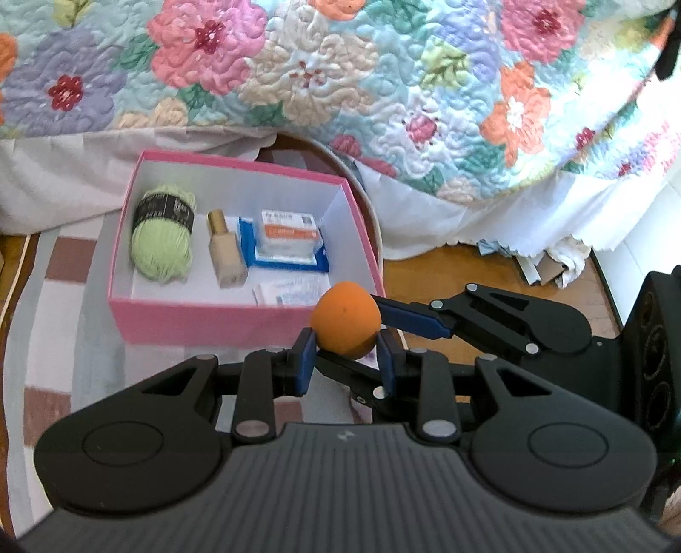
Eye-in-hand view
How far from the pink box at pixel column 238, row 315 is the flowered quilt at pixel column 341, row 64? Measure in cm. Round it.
28
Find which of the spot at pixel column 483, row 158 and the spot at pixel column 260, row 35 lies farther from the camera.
spot at pixel column 483, row 158
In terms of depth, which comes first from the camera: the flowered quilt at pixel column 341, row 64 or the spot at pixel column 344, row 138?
flowered quilt at pixel column 341, row 64
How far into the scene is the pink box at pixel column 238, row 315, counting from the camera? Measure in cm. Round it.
28
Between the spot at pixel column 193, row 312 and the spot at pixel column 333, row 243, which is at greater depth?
spot at pixel column 333, row 243
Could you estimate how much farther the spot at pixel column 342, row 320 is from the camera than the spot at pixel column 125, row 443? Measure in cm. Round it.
9
